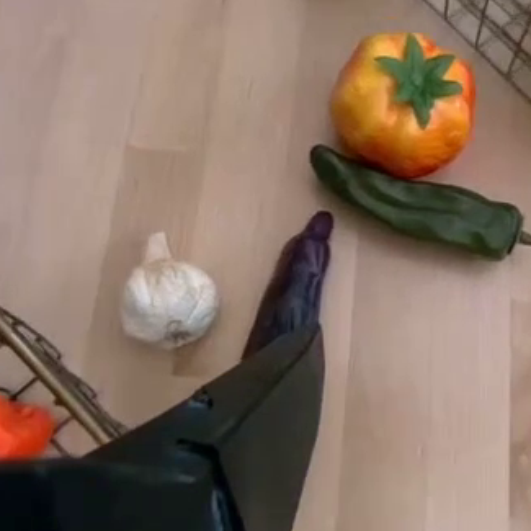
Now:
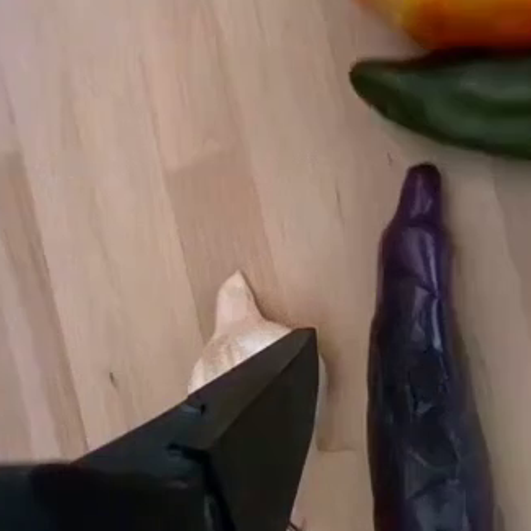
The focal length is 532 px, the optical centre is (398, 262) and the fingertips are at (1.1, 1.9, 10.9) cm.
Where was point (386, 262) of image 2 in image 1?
[293, 252]
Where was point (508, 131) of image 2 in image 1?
[384, 210]
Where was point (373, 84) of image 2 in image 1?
[324, 159]
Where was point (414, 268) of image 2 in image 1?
[310, 259]
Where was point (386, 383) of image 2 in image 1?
[273, 321]
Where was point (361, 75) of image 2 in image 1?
[319, 153]
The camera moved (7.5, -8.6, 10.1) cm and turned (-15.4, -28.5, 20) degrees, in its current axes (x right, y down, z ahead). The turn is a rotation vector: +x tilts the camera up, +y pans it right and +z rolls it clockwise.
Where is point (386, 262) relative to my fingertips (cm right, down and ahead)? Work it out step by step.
Same point in image 1: (293, 252)
Lens distortion: small
Without the rotation = (293, 252) rotated by (15.4, 28.5, -20) degrees = (537, 93)
Shift in y = 93 − 262 = -169 px
Pixels from centre = 93 − 262 = -169 px
Depth = (focal length × move down − pixels from centre × move ahead) ÷ shift = (532 × (-8.6) − (-169) × 10.1) ÷ (-169) = (-4575.2 − (-1706.9)) ÷ (-169) = -2868.3 ÷ (-169) = 17.0 cm
Right of the camera = (x − centre x) × depth ÷ focal length = (386 − 398) × 17.0 ÷ 532 = -0.4 cm
Down from the camera = (y − centre y) × depth ÷ focal length = (262 − 262) × 17.0 ÷ 532 = 0.0 cm
Offset = (right, down, depth) − fingertips = (-0.4, 0.0, 17.0) − (1.1, 1.9, 10.9) = (-1.5, -1.9, 6.1) cm
Between the fingers? no
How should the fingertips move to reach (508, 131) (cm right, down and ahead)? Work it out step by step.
Same point in image 1: (384, 210)
Lens distortion: small
Without the rotation = (384, 210) rotated by (15.4, 28.5, -20) degrees = (623, 0)
Shift in y = 0 − 131 = -131 px
Pixels from centre = 0 − 262 = -262 px
Depth = (focal length × move down − pixels from centre × move ahead) ÷ shift = (532 × (-8.6) − (-262) × 10.1) ÷ (-131) = (-4575.2 − (-2646.2)) ÷ (-131) = -1929 ÷ (-131) = 14.7 cm
Right of the camera = (x − centre x) × depth ÷ focal length = (508 − 398) × 14.7 ÷ 532 = 3.0 cm
Down from the camera = (y − centre y) × depth ÷ focal length = (131 − 262) × 14.7 ÷ 532 = -3.6 cm
Offset = (right, down, depth) − fingertips = (3.0, -3.6, 14.7) − (1.1, 1.9, 10.9) = (1.9, -5.5, 3.8) cm
Between the fingers? no
